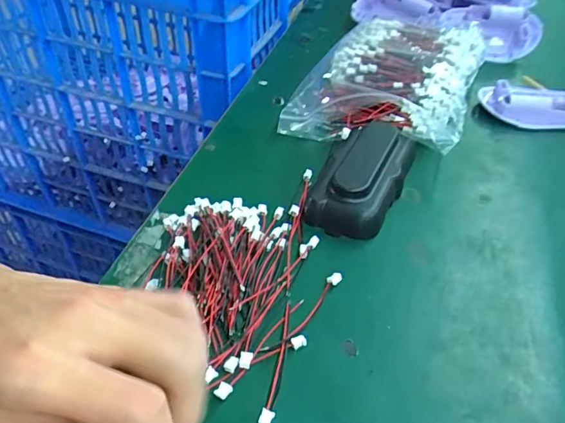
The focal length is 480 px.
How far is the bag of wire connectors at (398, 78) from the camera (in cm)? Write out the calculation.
Edge pixels: (280, 112), (463, 130)
Actual span ≈ 15.6 cm
Span in pixels = √((463 - 280)² + (130 - 112)²) = 184 px
Distance from the camera = focal length × actual span / span in pixels = 480 × 15.6 / 184 = 40.7 cm
